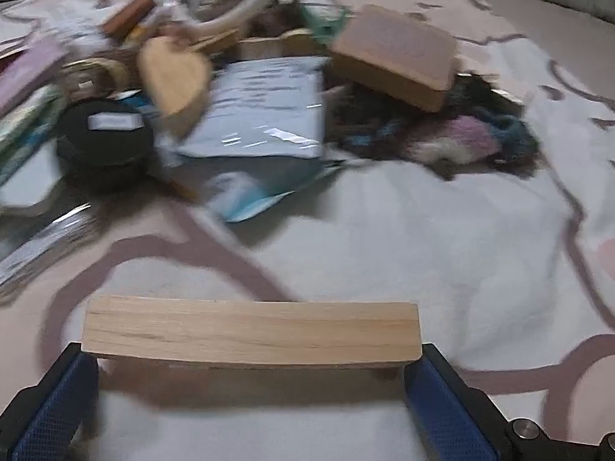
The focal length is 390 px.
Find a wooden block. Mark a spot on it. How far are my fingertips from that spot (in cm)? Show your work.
Where the fingertips would meet: at (256, 346), depth: about 12.9 cm
Wooden block: at (198, 332), depth: about 10.2 cm
Forward = object depth - fingertip depth = 10.2 - 12.9 = -2.7 cm
Right of the fingertips: about -1.6 cm
Down from the fingertips: about -1.1 cm
Total distance = sqrt(forward^2 + right^2 + down^2) = sqrt((-2.7)^2 + (-1.6)^2 + (-1.1)^2) = 3.3 cm
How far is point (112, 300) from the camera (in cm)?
10.6
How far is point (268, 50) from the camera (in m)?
0.204
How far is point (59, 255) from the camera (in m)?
0.147
